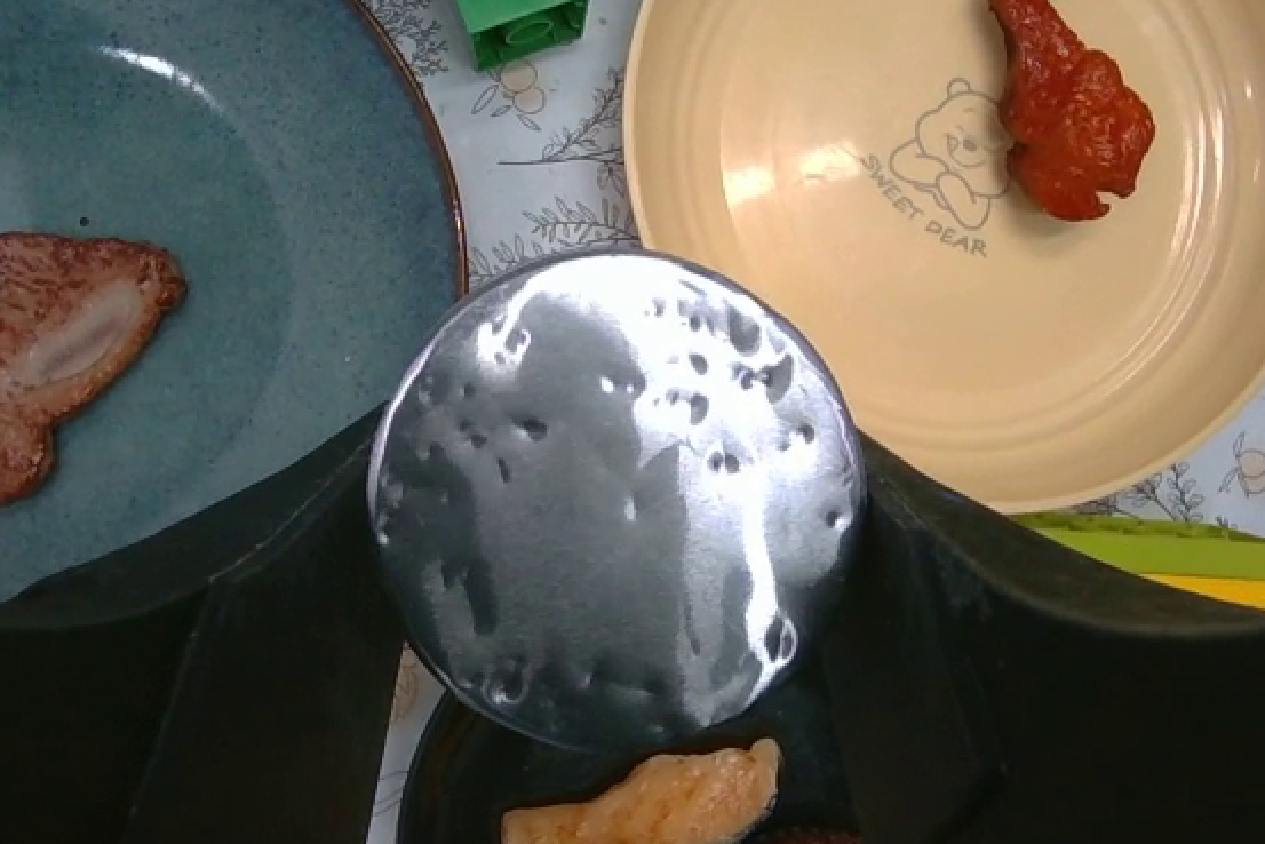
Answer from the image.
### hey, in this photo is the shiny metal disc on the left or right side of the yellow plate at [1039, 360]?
Left

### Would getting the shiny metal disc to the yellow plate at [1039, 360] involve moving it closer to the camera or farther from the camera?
Farther

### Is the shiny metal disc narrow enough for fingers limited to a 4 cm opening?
No

